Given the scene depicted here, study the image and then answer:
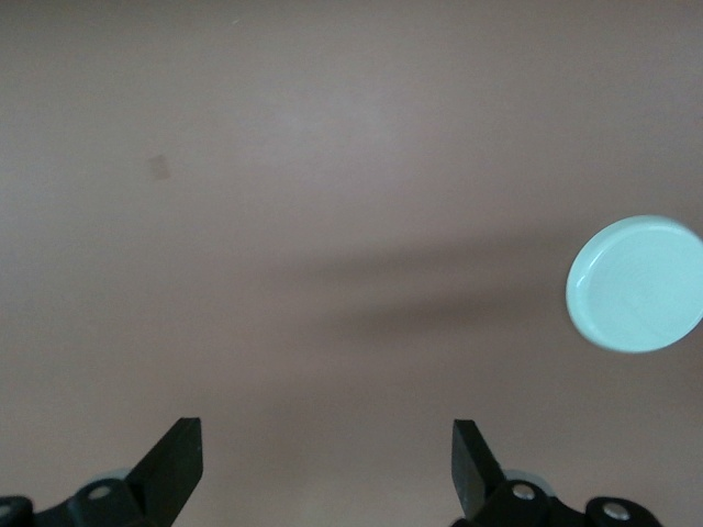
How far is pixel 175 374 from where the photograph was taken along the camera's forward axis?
59.5 cm

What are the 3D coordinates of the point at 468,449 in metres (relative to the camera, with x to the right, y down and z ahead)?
(0.034, 0.054, 0.127)

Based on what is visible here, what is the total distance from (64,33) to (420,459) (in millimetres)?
716

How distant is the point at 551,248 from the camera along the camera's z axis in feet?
1.766

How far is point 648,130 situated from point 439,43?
270mm

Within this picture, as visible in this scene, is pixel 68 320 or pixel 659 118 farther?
pixel 68 320

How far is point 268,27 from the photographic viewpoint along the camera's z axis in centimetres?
49.5

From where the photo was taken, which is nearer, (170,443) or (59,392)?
(170,443)

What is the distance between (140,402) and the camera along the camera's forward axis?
0.606m

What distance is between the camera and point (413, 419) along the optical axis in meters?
0.596

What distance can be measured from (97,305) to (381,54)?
0.495 metres

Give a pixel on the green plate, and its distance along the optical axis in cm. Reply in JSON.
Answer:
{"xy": [637, 283], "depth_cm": 52.4}

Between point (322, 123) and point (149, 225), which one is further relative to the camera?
point (149, 225)

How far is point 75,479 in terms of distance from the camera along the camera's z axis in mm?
638

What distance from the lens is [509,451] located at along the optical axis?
0.601 m

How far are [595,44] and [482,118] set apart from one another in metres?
0.149

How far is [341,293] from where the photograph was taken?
22.06 inches

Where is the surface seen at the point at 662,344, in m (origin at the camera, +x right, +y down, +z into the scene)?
(0.396, 0.098, 0.542)
